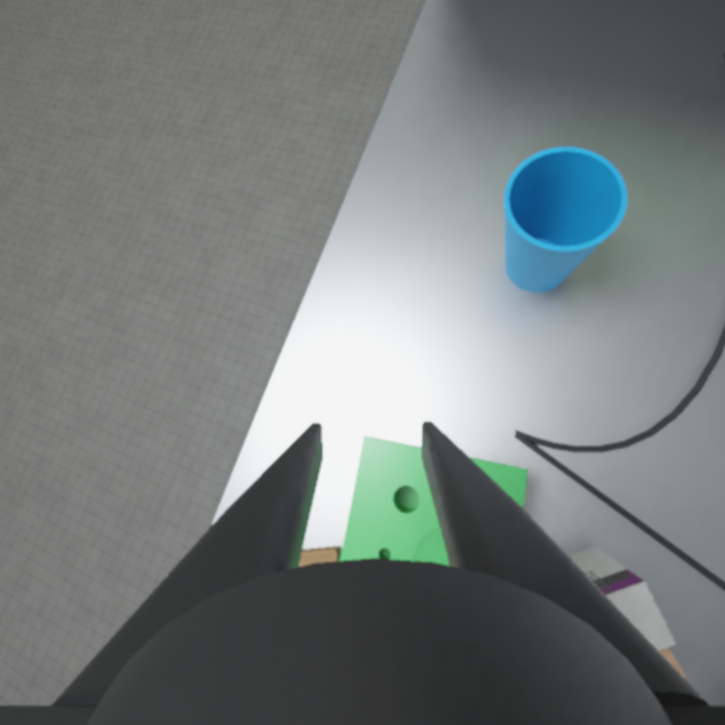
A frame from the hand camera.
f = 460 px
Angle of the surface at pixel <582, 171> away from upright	6°
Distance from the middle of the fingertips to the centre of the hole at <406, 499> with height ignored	4 cm
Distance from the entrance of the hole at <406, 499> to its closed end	3 cm
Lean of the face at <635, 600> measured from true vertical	90°
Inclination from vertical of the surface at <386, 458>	90°
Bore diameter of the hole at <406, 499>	2 cm
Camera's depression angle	75°
